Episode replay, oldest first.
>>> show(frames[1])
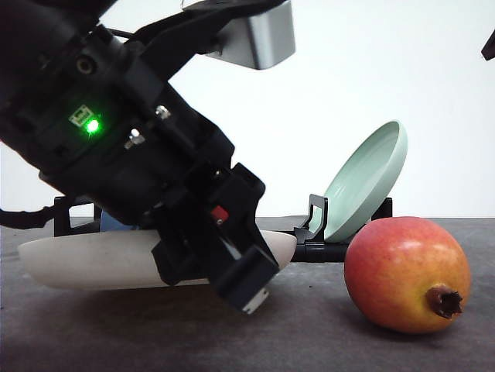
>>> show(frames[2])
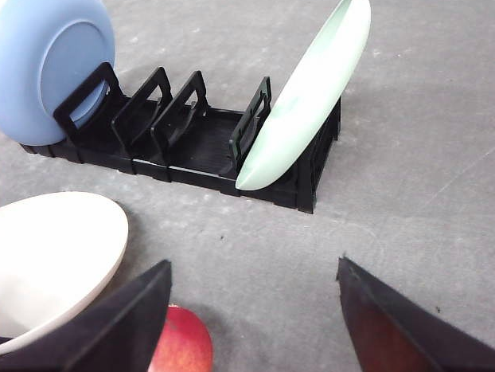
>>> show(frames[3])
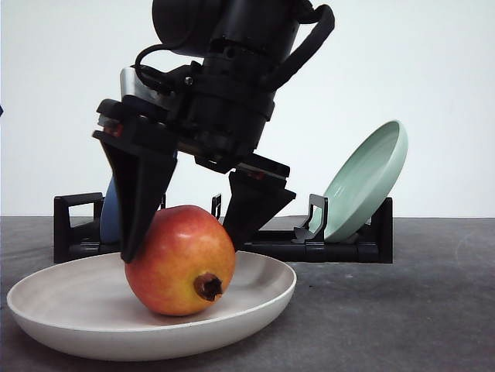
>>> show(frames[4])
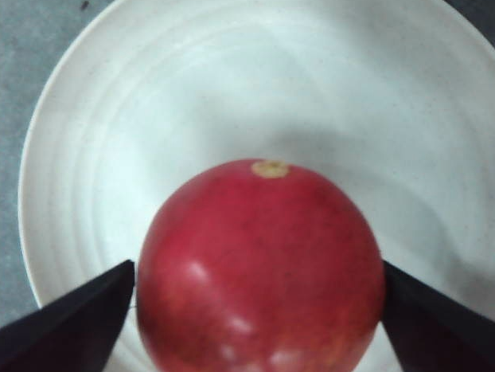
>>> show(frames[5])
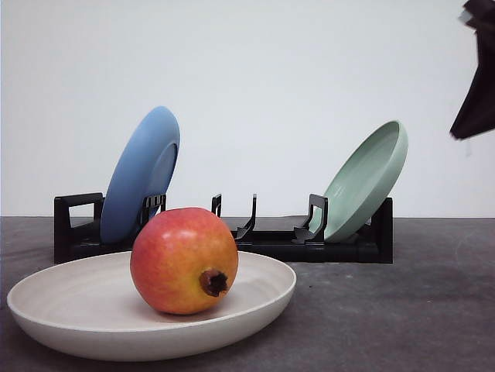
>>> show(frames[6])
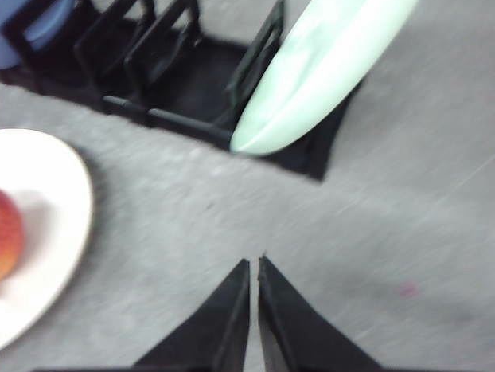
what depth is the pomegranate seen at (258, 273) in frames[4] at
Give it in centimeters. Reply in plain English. 8.1 centimeters or so.
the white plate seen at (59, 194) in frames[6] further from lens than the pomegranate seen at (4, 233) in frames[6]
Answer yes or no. Yes.
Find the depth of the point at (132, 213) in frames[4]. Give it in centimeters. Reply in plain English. Roughly 16.3 centimeters.
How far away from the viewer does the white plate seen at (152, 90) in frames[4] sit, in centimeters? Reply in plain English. 15.2 centimeters from the camera.
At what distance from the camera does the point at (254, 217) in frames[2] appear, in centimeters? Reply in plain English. Around 36.5 centimeters.
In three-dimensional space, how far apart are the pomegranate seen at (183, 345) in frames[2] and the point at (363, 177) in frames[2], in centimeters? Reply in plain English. Straight line: 23.9 centimeters.
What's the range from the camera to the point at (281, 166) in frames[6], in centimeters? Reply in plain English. Looks like 29.8 centimeters.
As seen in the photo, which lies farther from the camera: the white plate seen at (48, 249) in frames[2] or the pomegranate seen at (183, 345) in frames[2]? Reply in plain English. The farther one is the white plate.
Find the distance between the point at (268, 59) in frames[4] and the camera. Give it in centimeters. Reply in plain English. Somewhere near 14.6 centimeters.
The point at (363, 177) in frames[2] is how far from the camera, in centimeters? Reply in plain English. About 37.3 centimeters from the camera.
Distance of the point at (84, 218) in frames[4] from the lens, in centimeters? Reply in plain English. Its depth is about 16.3 centimeters.
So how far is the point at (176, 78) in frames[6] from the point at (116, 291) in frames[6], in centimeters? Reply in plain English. 20.9 centimeters
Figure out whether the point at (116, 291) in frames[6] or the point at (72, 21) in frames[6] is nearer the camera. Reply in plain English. The point at (116, 291) in frames[6].
